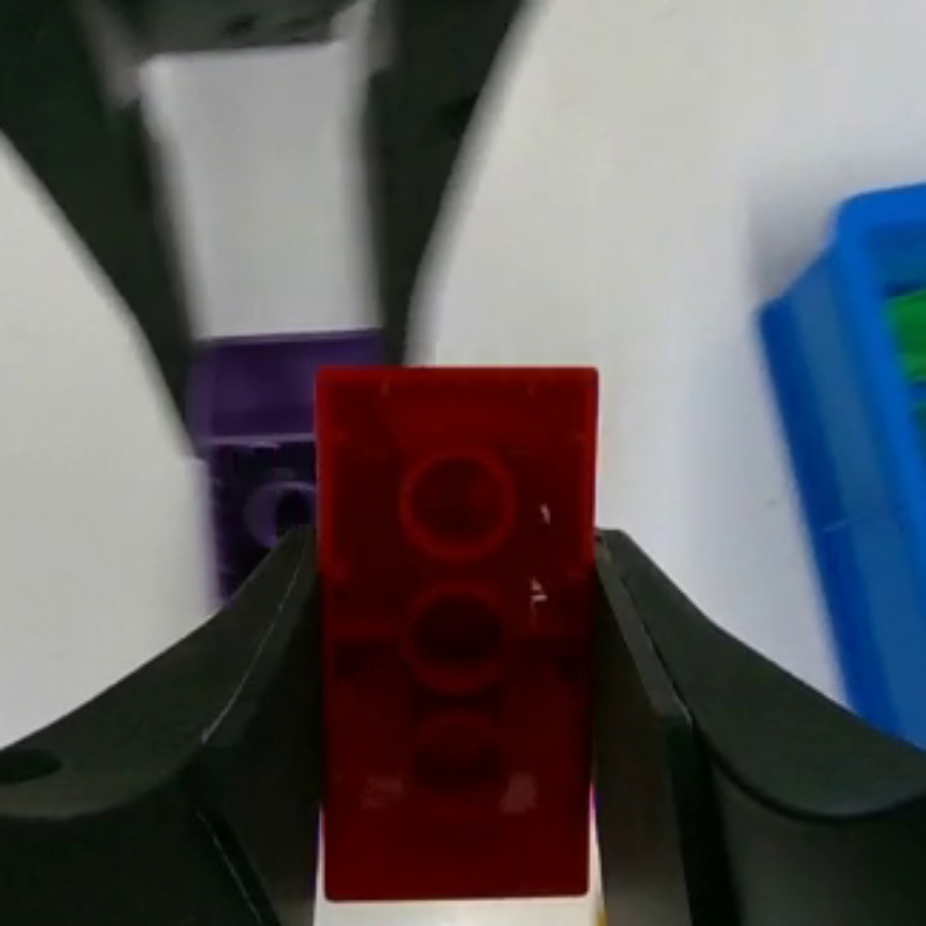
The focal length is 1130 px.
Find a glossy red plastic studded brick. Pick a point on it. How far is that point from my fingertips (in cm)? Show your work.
Where the fingertips would meet: pixel (458, 564), depth ≈ 14.9 cm
Glossy red plastic studded brick: pixel (454, 471), depth ≈ 12.4 cm
Ahead = object depth − fingertip depth = 12.4 − 14.9 = -2.5 cm
Right of the fingertips ≈ 0.0 cm
Down from the fingertips ≈ -1.4 cm
Distance = √(ahead² + right² + down²) = √((-2.5)² + 0.0² + (-1.4)²) = 2.9 cm
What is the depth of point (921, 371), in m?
0.401
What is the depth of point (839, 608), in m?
0.380
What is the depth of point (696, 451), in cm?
39.8
